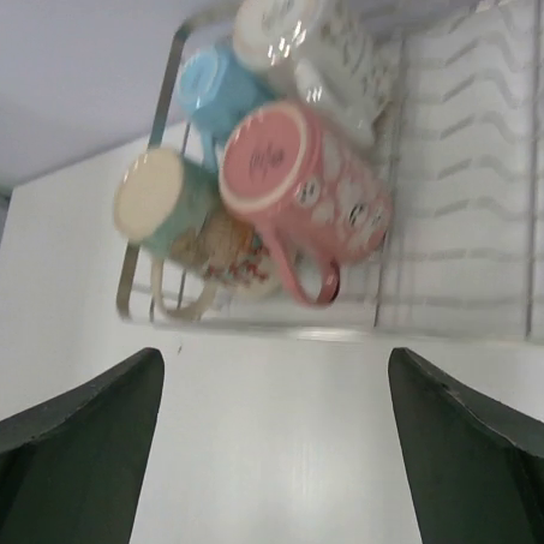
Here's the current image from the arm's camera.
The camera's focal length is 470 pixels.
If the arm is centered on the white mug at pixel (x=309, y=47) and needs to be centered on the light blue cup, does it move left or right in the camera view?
left
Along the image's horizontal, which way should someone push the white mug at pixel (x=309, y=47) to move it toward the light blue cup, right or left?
left
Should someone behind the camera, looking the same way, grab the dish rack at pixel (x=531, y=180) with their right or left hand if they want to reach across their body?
left
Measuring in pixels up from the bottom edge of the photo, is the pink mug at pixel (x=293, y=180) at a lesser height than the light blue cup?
yes
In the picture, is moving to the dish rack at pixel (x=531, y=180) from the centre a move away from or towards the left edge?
away from
